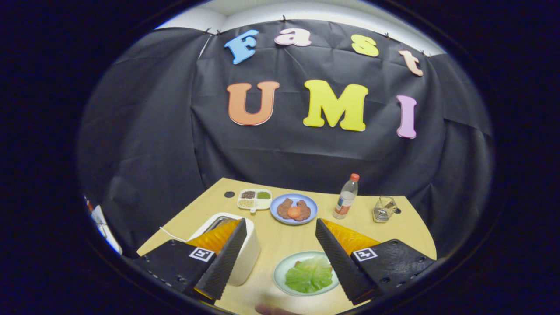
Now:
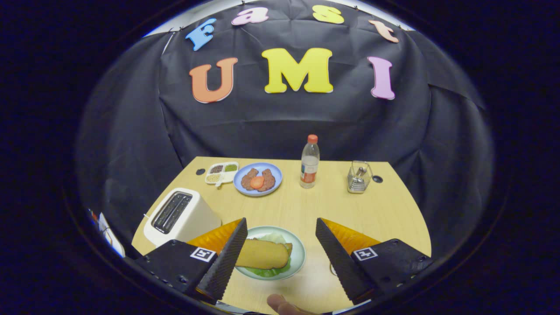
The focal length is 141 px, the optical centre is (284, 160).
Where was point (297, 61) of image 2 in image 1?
[337, 96]
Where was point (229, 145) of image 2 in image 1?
[258, 171]
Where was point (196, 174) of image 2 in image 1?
[225, 196]
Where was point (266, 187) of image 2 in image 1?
[303, 217]
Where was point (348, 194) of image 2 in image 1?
[373, 223]
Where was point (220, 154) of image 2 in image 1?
[249, 180]
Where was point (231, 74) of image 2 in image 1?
[272, 99]
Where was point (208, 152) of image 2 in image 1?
[233, 175]
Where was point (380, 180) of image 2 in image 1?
[399, 211]
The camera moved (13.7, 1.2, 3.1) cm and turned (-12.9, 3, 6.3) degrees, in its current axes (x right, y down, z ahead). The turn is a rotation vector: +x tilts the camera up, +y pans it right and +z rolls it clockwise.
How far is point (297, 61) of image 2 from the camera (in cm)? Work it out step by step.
In image 1: (337, 96)
Lens distortion: too large to triangulate
Depth by eye ≈ 53.2 cm
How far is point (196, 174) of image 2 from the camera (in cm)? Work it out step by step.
In image 1: (225, 196)
Lens distortion: too large to triangulate
Depth by eye ≈ 61.7 cm
